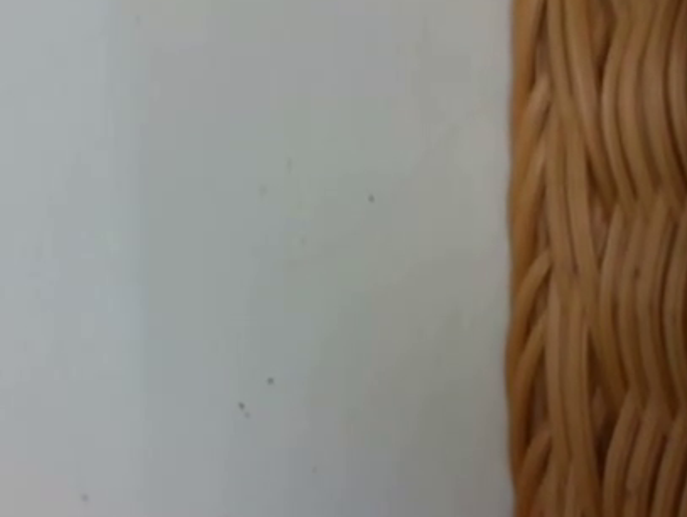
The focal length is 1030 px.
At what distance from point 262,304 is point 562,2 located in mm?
52

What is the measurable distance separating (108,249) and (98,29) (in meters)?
0.03

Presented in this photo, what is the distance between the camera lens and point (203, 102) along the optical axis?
5.27 inches

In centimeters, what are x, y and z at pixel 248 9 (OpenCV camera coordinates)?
(-1.2, -3.2, 13.7)

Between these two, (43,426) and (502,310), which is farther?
(502,310)

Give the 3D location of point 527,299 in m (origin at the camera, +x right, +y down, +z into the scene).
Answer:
(0.024, 0.005, 0.134)

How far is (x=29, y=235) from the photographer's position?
0.12 meters

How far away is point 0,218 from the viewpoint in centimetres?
12.1

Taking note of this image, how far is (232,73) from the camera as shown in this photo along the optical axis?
0.446ft

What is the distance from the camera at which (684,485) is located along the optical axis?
0.342 ft

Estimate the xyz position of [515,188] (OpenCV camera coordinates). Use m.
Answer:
(0.023, -0.009, 0.139)

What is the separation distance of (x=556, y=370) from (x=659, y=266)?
0.069 feet

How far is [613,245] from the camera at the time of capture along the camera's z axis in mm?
113

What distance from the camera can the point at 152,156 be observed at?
0.428 feet

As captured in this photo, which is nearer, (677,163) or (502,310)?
(677,163)

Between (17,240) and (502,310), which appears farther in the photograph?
(502,310)

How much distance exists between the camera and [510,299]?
0.464ft

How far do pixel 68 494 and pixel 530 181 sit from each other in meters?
0.07

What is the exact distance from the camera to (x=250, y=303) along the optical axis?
13.6 centimetres
